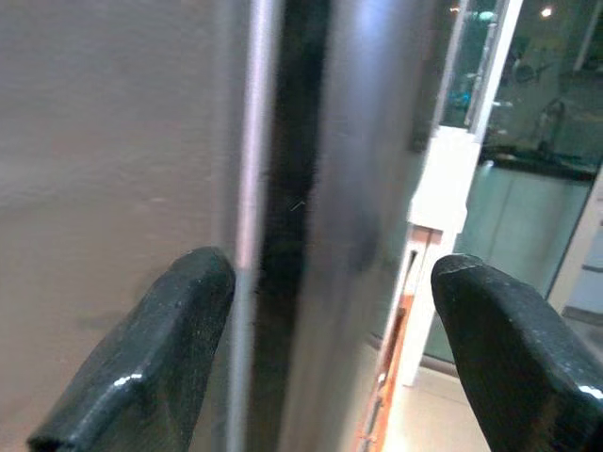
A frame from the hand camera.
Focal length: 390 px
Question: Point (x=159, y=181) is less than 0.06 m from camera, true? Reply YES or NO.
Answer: NO

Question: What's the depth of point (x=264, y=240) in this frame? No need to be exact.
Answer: 10 cm

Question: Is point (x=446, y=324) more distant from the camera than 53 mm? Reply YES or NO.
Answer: YES

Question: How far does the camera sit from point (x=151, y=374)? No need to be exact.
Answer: 6 cm

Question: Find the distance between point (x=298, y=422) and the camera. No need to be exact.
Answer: 12 cm

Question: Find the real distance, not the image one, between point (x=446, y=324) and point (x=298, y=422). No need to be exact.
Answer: 6 cm

